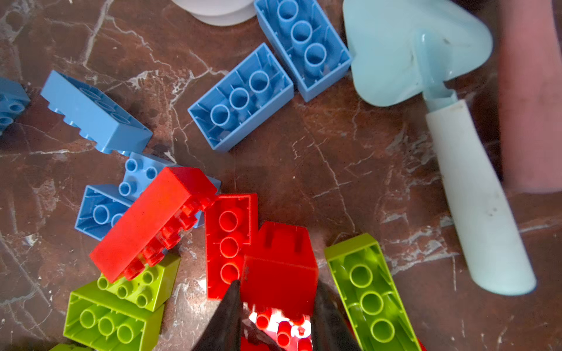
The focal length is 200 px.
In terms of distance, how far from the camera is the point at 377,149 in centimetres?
13.6

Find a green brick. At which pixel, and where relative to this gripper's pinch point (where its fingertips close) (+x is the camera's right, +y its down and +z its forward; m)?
(369,292), offset (0.058, 0.013, 0.023)

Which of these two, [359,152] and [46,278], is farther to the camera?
[46,278]

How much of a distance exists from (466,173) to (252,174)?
0.414 feet

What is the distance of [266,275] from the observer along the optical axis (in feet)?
0.27

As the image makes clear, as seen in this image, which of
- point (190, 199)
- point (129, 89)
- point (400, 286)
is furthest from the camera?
point (129, 89)

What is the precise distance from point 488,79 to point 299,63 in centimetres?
11.9

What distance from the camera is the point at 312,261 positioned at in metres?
0.09

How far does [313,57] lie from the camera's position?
0.12m

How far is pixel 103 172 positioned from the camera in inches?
6.59

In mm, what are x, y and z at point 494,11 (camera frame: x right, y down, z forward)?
(138, -97, 124)

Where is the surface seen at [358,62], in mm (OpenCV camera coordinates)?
(51, -65, 120)

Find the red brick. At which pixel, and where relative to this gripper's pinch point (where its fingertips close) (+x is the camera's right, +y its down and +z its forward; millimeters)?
[278,267], offset (3, -15, -13)

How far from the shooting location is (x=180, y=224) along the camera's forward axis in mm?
110

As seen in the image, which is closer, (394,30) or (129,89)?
(394,30)

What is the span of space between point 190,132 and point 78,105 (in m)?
0.07

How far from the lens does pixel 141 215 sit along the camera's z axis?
10.0 cm

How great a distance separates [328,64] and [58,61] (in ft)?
0.75

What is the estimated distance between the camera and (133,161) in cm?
13.9
